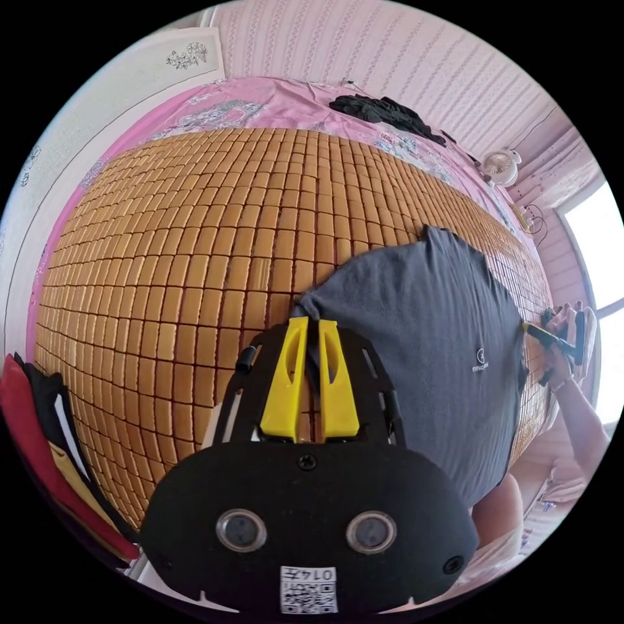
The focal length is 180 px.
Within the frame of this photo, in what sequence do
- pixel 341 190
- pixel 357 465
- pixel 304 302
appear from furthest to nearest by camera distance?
pixel 341 190, pixel 304 302, pixel 357 465

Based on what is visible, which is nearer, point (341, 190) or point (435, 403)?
point (435, 403)

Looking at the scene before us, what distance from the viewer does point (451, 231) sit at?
341 millimetres

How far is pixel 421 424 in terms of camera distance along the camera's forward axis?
0.712ft

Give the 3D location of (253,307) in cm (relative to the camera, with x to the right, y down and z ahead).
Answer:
(-7.2, -1.3, 21.3)

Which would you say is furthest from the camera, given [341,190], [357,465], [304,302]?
[341,190]

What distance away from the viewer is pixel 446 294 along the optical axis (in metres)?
0.28

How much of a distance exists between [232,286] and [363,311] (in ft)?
0.56

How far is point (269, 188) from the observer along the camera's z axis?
0.26m

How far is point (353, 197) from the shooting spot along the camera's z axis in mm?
289

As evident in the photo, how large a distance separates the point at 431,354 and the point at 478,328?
17.4cm

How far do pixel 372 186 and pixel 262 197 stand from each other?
0.23 metres

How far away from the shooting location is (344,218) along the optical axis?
0.27 m

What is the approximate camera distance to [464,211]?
0.40 meters

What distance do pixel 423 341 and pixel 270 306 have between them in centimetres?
22.5

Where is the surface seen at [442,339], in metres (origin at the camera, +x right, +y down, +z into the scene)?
(0.210, 0.035, 0.256)

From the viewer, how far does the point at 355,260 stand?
24.4 cm

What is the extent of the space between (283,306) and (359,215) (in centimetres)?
20.6

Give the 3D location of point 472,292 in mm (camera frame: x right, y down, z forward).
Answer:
(343, -55, 306)

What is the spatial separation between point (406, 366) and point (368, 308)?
9.9 centimetres

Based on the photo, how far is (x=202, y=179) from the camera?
0.797 ft

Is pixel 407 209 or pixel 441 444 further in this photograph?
pixel 407 209
